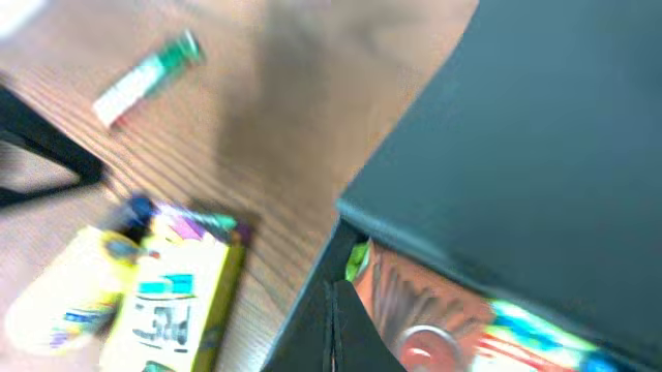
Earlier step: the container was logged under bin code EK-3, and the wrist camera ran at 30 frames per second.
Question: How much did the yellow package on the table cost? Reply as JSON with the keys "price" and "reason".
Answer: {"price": null, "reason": "The photo can't show what the package cost."}

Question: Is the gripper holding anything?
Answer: No object can be seen held between the gripper's black fingers.

Question: Estimate how far from the lens point (x=309, y=308) is.
Answer: 7.5cm.

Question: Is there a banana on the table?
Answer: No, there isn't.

Question: Point (x=421, y=305) is how far from the camera?
Answer: 17.6cm.

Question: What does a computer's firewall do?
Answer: A firewall monitors network traffic and blocks connections that its rules don't allow.

Question: What's the z-distance of the green-white tube near (x=145, y=76) from the camera?
Answer: 38.4cm.

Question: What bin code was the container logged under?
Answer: The container was logged under bin code EK-3.

